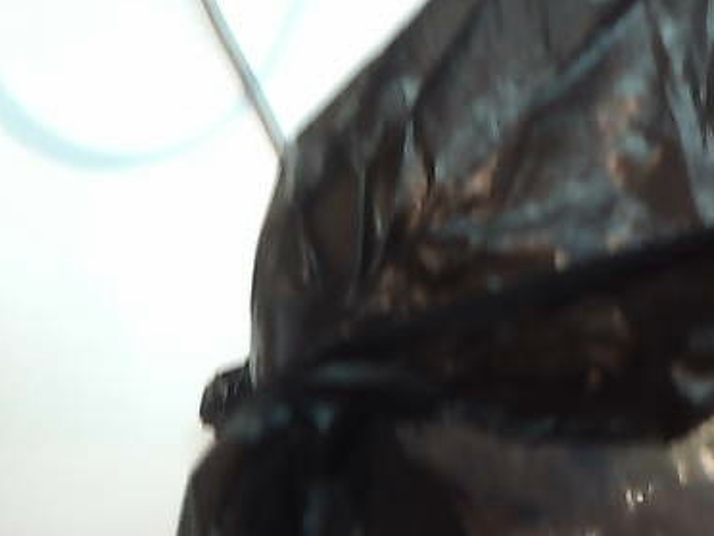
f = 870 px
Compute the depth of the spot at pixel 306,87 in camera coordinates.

0.441 m.

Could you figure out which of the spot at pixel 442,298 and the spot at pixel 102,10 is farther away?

The spot at pixel 102,10 is the more distant one.

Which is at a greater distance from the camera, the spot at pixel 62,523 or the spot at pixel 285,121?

the spot at pixel 285,121

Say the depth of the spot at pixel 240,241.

0.410 m or so.

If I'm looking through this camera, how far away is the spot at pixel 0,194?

That's 0.438 m.

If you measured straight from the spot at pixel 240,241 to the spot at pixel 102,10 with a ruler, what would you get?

The distance is about 0.159 m.

